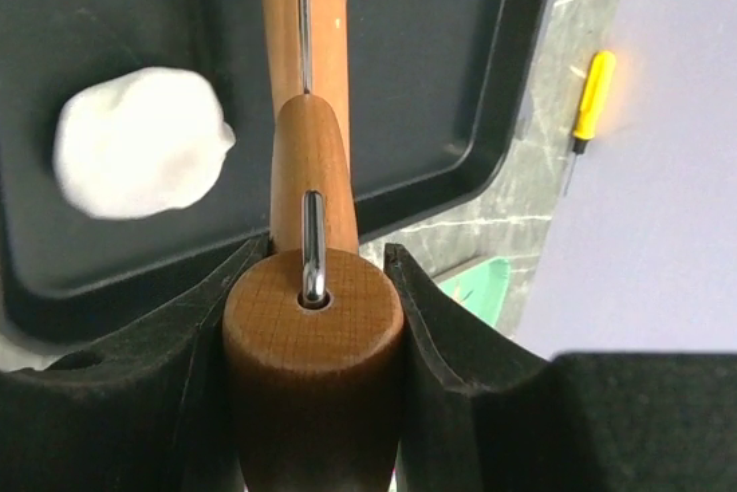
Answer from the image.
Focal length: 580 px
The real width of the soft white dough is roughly 2.6 in.
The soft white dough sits 8.7 in from the camera.
